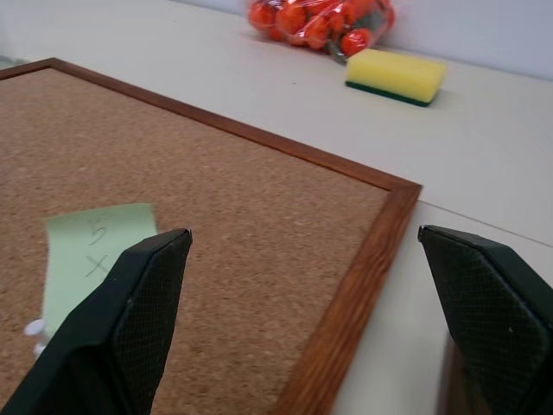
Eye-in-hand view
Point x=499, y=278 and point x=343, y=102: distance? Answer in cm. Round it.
32cm.
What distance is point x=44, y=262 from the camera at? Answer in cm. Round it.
16cm.
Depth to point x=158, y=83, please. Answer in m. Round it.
0.36m.
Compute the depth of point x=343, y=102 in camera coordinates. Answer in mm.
357mm.
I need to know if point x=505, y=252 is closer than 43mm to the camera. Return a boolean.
False
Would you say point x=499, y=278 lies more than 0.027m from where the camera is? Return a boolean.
True
